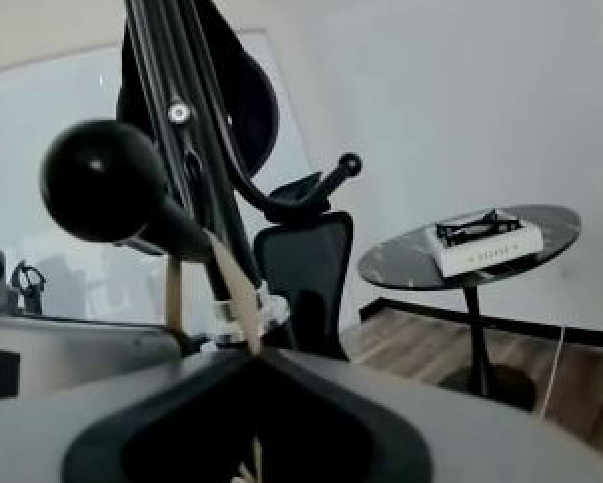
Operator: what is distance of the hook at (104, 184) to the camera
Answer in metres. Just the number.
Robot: 0.04
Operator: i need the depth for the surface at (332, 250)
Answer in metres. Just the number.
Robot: 1.05
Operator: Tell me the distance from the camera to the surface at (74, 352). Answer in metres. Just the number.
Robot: 0.07
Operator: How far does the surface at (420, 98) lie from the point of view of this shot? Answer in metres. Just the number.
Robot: 1.51
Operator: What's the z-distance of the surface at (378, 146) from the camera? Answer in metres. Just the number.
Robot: 1.87
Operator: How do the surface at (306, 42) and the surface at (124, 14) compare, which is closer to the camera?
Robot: surface at (124, 14)
